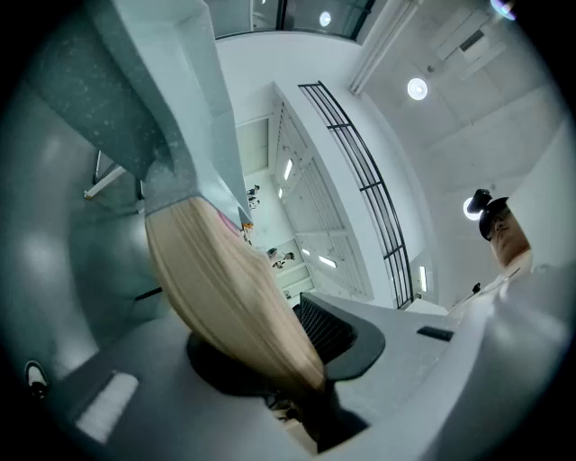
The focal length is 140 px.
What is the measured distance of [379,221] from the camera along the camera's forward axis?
2.53 meters

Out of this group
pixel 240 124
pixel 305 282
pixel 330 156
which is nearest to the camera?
pixel 330 156

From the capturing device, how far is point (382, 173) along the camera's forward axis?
2.63 m

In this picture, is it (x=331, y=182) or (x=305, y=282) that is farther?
(x=305, y=282)

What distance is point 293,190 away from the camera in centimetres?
478.5

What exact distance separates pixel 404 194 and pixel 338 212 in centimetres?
189.3

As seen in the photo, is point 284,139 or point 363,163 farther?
point 284,139

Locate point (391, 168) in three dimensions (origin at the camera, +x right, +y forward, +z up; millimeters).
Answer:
(2546, 2683, 1455)

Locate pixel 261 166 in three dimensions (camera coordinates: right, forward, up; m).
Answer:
(-1.199, 5.866, 2.863)

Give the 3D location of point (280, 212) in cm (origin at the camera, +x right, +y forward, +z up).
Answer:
(-33.9, 632.3, 72.3)

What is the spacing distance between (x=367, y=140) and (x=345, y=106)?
1.12 metres

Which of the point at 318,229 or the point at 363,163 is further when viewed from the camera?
the point at 318,229

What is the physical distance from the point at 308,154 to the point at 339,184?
45.10 inches

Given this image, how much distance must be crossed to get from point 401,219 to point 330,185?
77.70 inches

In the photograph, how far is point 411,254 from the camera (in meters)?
2.64

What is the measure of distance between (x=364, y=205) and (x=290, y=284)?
526.4 centimetres

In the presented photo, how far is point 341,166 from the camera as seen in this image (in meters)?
2.32

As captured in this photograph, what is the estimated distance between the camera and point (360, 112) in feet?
8.80

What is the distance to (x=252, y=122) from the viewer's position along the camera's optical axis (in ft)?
10.87

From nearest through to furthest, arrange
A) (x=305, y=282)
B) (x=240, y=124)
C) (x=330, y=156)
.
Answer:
(x=330, y=156)
(x=240, y=124)
(x=305, y=282)

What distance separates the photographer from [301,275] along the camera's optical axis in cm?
642.8

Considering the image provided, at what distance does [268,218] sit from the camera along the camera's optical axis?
6235mm

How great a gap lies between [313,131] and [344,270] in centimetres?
343.6
